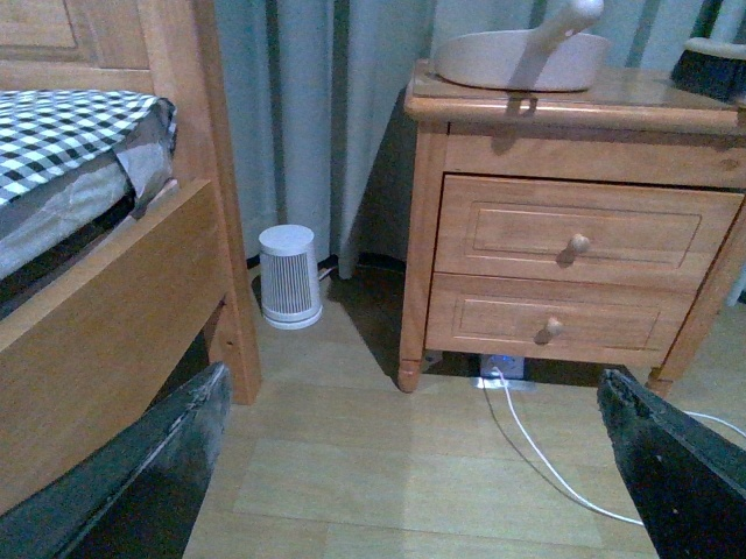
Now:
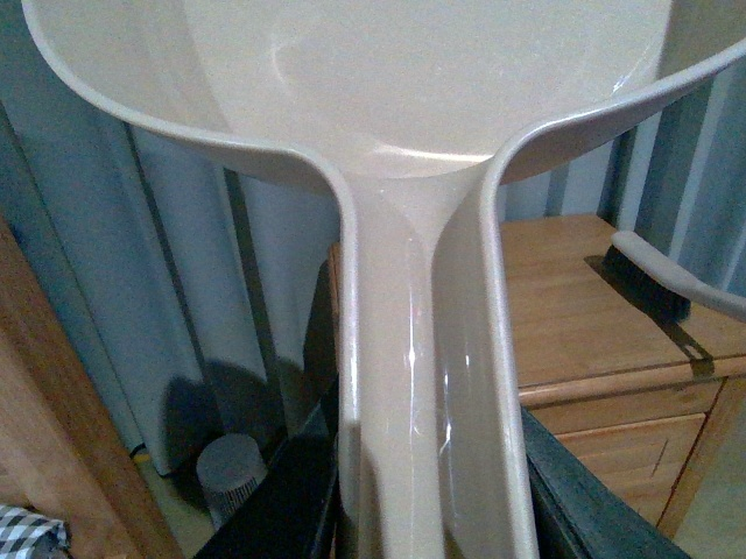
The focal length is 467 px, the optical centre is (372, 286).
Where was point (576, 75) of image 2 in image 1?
out of view
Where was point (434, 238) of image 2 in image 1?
out of view
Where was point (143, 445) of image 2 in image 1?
hidden
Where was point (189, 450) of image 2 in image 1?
hidden
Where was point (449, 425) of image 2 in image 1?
moved
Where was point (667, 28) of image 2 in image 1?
out of view
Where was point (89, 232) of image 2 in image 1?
hidden
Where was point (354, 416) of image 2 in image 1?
moved
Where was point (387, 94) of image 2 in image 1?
out of view
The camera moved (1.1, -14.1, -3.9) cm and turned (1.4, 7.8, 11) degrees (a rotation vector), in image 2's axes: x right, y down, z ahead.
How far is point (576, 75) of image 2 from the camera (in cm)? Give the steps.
Same point in image 1: out of view, so can't triangulate
Depth ≈ 15.8 cm
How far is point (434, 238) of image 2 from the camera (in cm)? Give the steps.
Same point in image 1: out of view, so can't triangulate
Depth ≈ 10.5 cm
